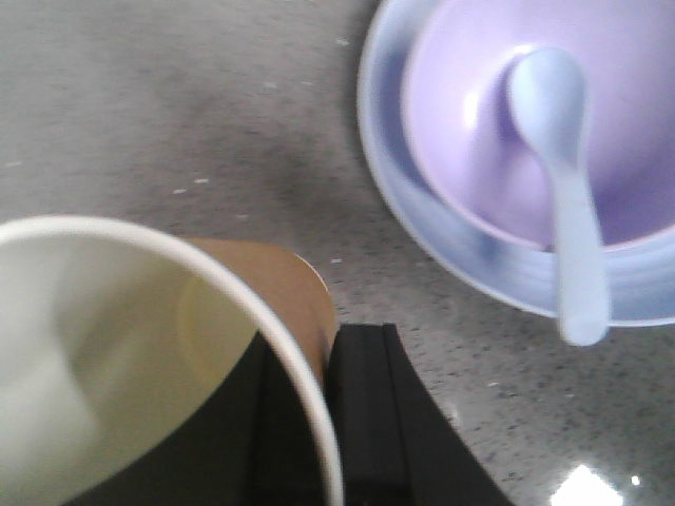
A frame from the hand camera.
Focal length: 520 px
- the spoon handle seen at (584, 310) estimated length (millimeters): 72
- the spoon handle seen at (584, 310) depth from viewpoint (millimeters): 185
